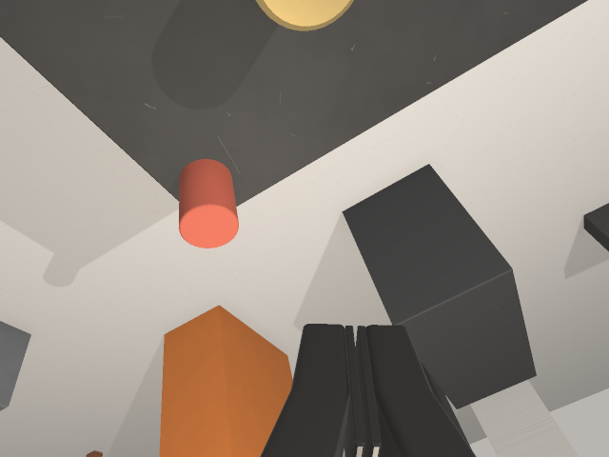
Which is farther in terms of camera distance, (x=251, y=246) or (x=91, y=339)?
(x=91, y=339)

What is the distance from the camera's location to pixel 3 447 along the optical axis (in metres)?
2.058

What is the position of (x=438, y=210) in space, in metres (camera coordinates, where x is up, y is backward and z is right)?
(0.055, -1.259, 0.418)

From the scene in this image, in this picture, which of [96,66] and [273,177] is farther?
[273,177]

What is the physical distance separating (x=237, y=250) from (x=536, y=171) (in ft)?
3.856

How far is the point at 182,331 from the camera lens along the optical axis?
1670mm

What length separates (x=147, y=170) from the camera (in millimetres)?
429

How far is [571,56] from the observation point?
1235mm

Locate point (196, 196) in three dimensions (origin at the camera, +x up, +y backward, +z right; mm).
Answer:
(31, -386, -104)

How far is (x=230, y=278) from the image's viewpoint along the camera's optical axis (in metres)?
1.573

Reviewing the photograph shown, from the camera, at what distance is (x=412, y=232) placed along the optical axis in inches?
49.45

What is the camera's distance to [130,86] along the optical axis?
36.8 centimetres

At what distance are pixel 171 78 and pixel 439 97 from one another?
1.045 metres

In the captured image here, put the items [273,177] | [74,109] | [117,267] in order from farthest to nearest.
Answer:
[117,267]
[74,109]
[273,177]

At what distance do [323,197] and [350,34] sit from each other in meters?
1.022

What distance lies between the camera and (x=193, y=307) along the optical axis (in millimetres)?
1640

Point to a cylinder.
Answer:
(206, 205)

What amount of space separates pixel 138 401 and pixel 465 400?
155.7cm
